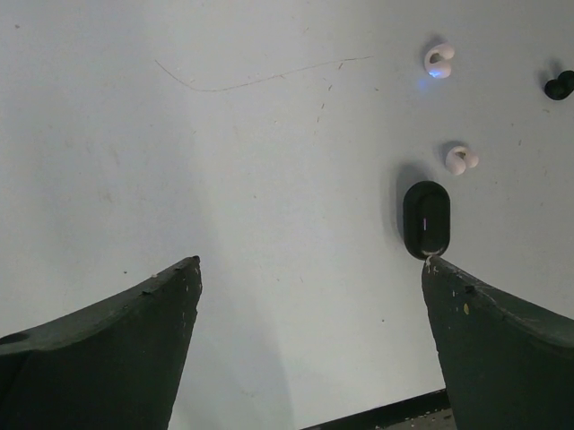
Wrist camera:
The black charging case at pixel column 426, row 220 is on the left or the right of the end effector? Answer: Right, that's it.
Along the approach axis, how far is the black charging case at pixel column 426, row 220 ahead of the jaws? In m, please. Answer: Still 0.118m.
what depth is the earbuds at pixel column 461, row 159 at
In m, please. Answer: The depth is 0.331m.
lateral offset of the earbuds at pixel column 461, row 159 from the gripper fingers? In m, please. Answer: Looks like 0.129m right.
